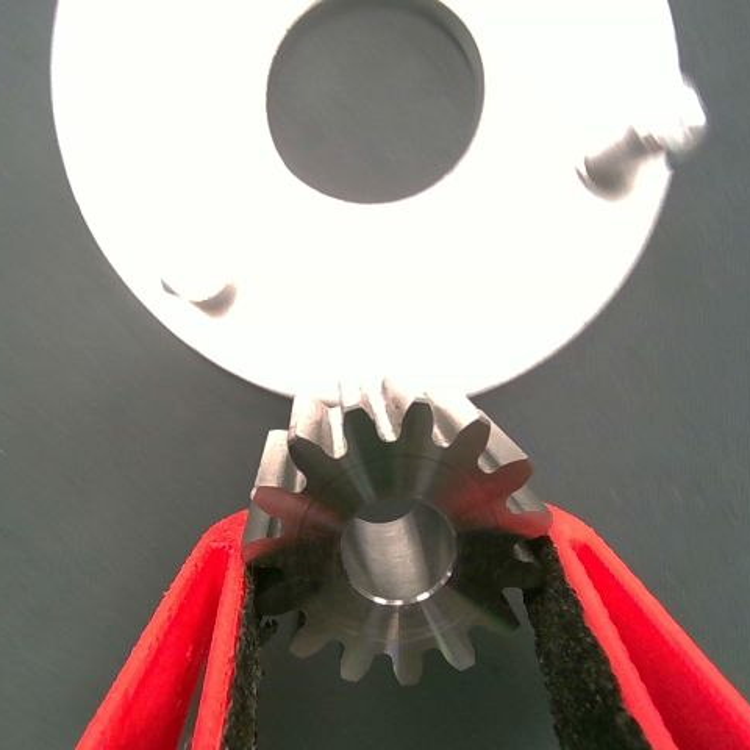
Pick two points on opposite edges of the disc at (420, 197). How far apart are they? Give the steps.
Actual size ≈ 13.4 cm
Edge pixels: (75, 197), (664, 197)
Size in the image = 664 − 75 = 589 px
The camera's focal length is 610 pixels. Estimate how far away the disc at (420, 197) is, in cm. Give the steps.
Distance from the camera = focal length × actual size ÷ size in the image = 610 × 13.4 ÷ 589 = 13.9 cm
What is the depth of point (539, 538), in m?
0.082
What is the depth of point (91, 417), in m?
0.140
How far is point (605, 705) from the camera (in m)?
0.065
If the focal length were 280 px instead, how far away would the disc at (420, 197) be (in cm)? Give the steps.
Distance from the camera = focal length × actual size ÷ size in the image = 280 × 13.4 ÷ 589 = 6.4 cm
